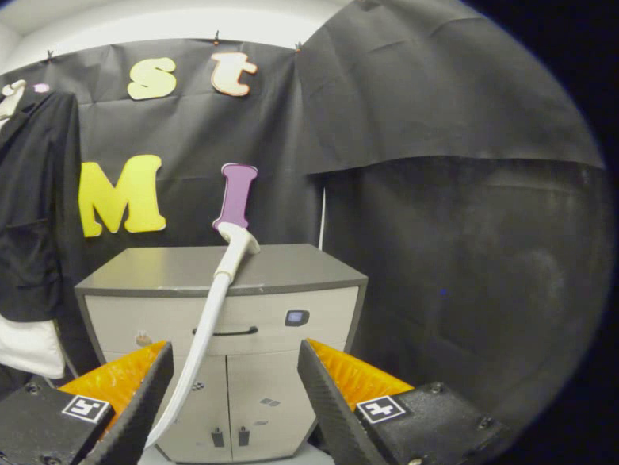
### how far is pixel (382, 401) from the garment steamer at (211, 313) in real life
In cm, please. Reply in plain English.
The distance separating the garment steamer at (211, 313) and pixel (382, 401) is roughly 29.8 centimetres.

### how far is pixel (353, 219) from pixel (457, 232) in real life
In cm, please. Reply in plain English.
The distance separating pixel (457, 232) and pixel (353, 219) is roughly 38.0 centimetres.

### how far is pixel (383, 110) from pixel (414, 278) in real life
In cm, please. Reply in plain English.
The distance separating pixel (414, 278) and pixel (383, 110) is roughly 45.0 centimetres.

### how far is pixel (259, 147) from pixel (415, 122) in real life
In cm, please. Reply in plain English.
The distance separating pixel (415, 122) and pixel (259, 147) is roughly 65.2 centimetres.

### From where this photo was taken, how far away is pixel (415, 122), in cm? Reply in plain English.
Pixel (415, 122) appears at a camera distance of 44.9 centimetres.

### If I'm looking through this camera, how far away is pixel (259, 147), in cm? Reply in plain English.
From where the picture was taken, pixel (259, 147) is about 93.5 centimetres away.

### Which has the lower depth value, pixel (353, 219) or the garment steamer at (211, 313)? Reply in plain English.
From the camera's viewpoint, the closer of pixel (353, 219) and the garment steamer at (211, 313) is the garment steamer at (211, 313).

